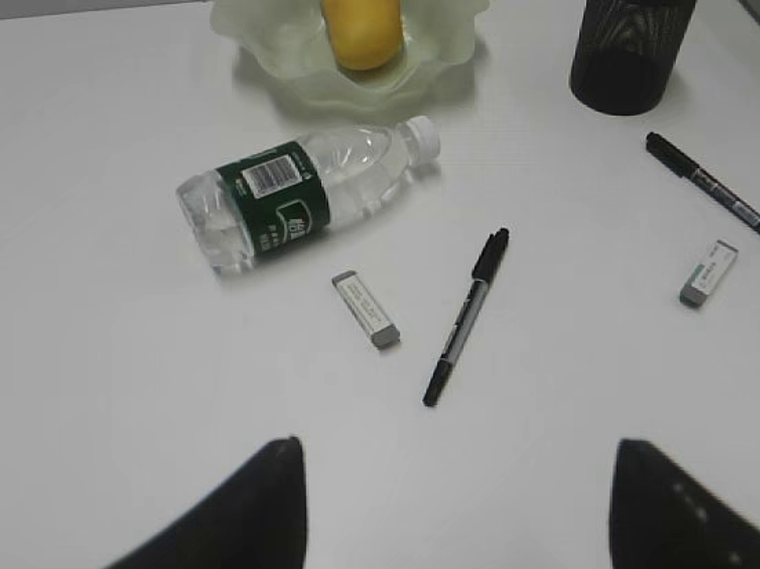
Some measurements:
What does the bottle near x=246, y=207 measure across, in meters?
I'd estimate 0.055 meters.
From end to end, how long is the bottle near x=246, y=207, in meters?
It's 0.173 meters long.
Can you tell how far the bottle near x=246, y=207 is from the camera, in meters?
The bottle near x=246, y=207 sits about 0.406 meters away.
